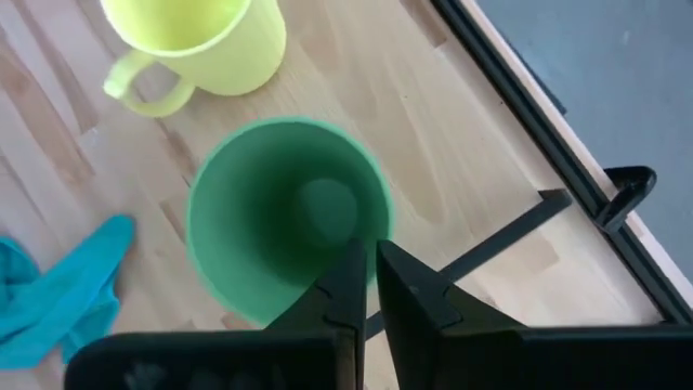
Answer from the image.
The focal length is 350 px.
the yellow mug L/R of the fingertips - Left
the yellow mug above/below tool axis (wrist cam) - Up: 61mm
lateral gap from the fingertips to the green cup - Left: 46mm
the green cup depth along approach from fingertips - 115mm
